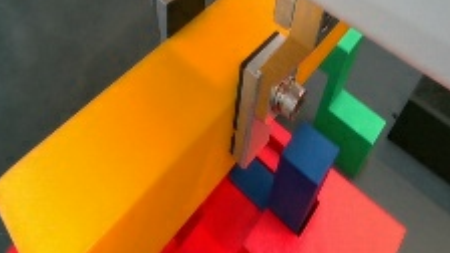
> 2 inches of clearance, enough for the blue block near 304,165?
Yes.
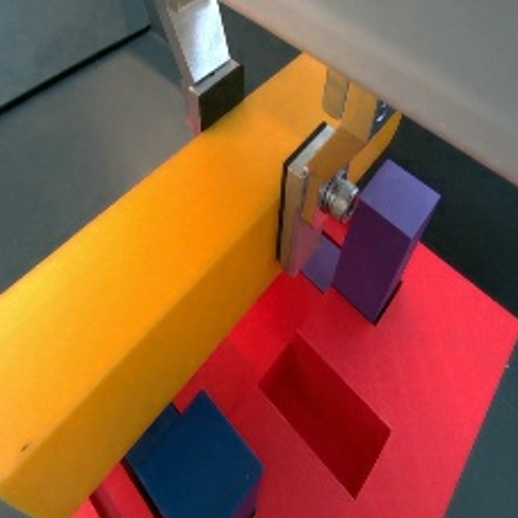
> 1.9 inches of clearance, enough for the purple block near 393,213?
Yes.
